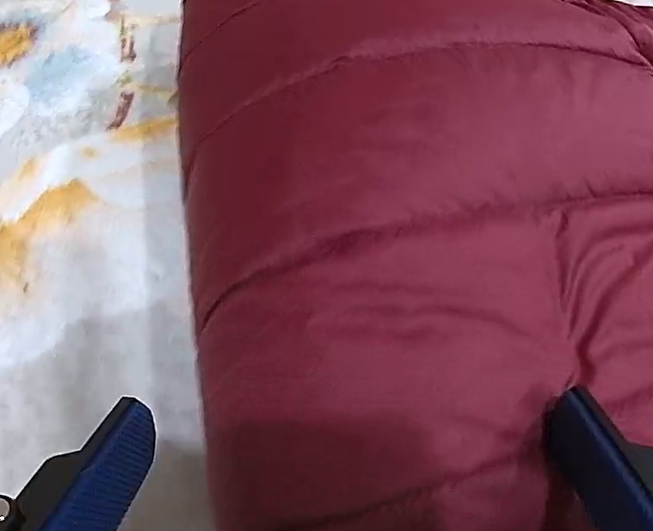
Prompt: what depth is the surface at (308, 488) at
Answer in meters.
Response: 0.106

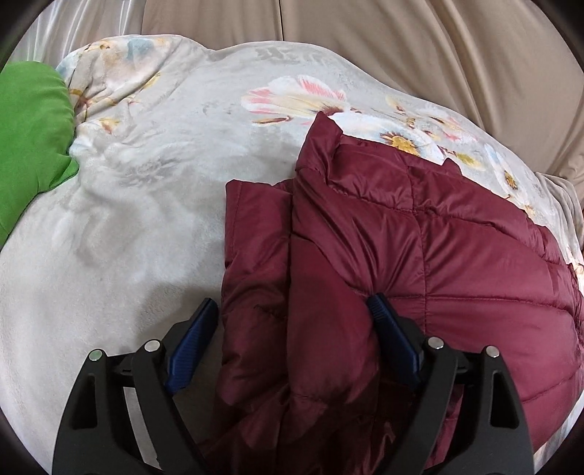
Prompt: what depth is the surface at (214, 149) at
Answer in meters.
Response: 0.208

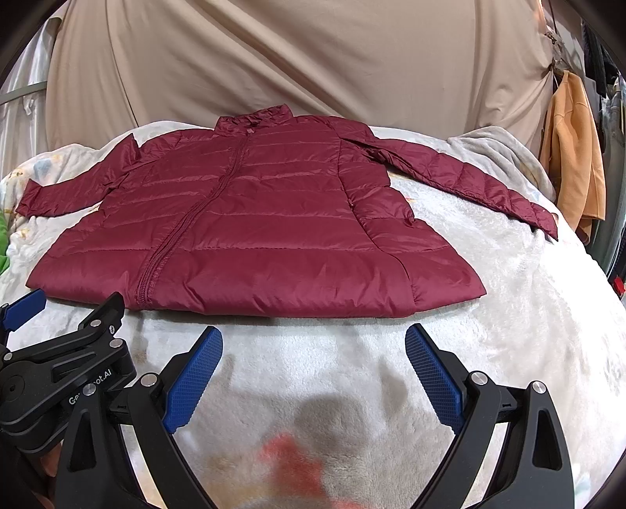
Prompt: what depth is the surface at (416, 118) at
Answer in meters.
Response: 0.595

